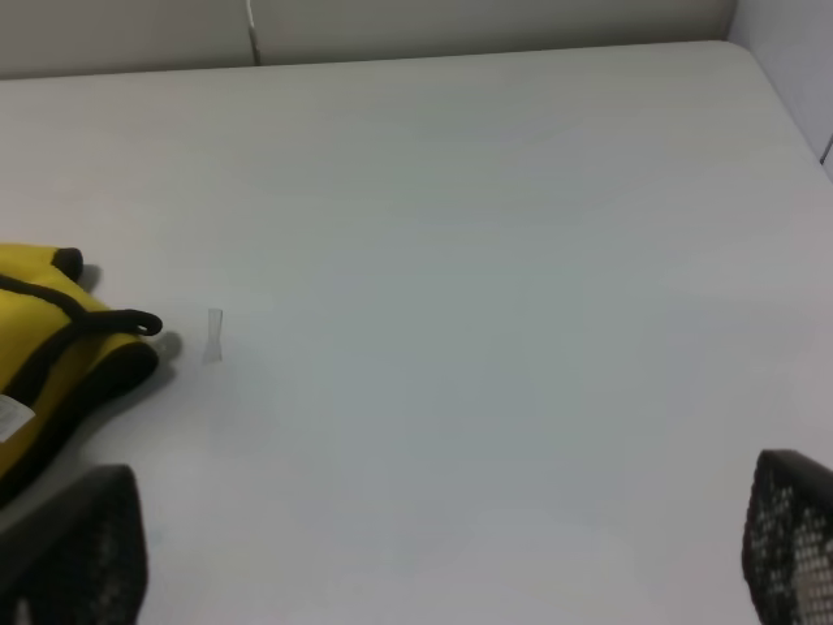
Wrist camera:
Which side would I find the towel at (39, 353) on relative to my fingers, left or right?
It's left for the towel at (39, 353).

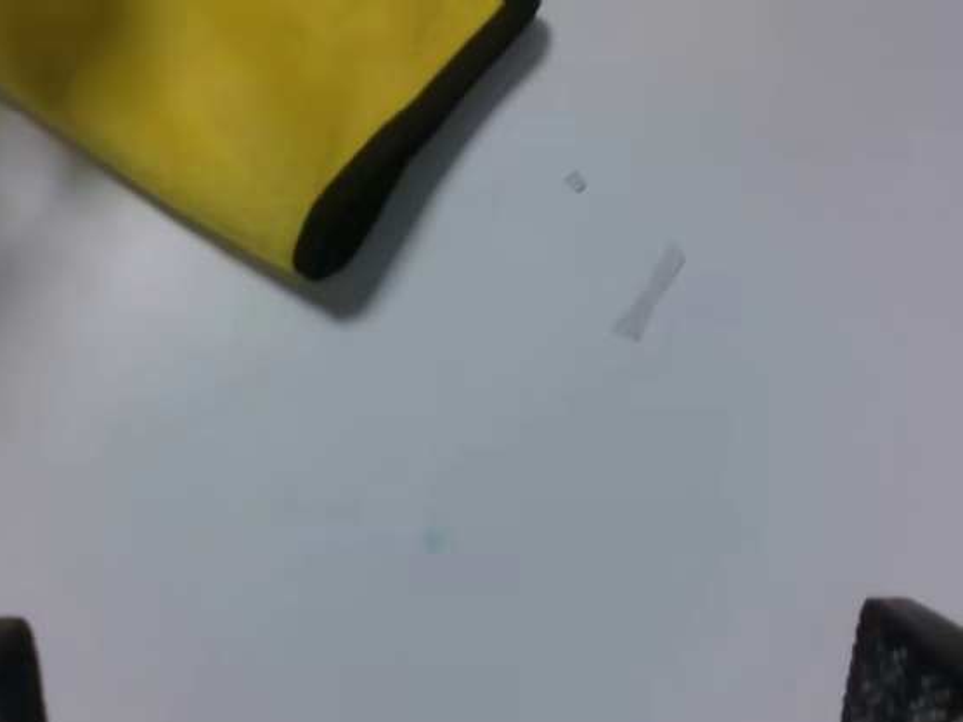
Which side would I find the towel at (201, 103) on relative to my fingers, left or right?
It's left for the towel at (201, 103).

